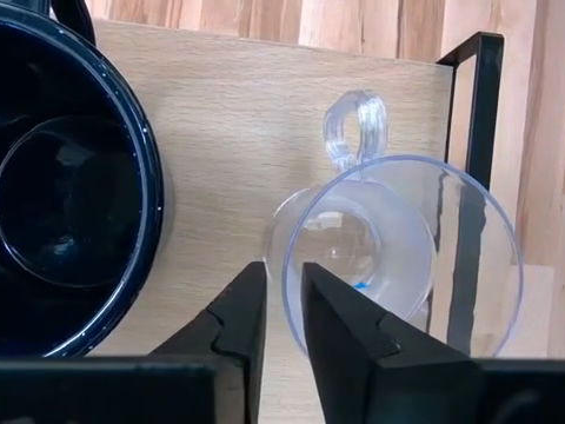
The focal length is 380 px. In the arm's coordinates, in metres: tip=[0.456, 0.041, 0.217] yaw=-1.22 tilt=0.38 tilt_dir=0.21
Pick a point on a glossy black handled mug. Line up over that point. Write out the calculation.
Glossy black handled mug: pixel (22, 184)
Spot straight below the gripper: (266, 258)
Error right in the image ≈ -0.118 m
Error up in the image ≈ 0.037 m
Image right, in the arm's axes = (cos(yaw), sin(yaw)) = (cos(-1.22), sin(-1.22)) = (0.344, -0.939)
Image up, in the arm's axes = (-sin(yaw), cos(yaw)) = (0.939, 0.344)
Move = error right × image right + error up × image up = -0.118 × (0.344, -0.939) + 0.037 × (0.939, 0.344) = (-0.006, 0.124) m
Goal = tip + move = (0.456, 0.041) + (-0.006, 0.124) = (0.450, 0.165) m
Length of the move = √((-0.006)² + 0.124²) = 0.124 m
Lined up before the move (within 0.02 m)? 0.124 ≥ 0.02, so no
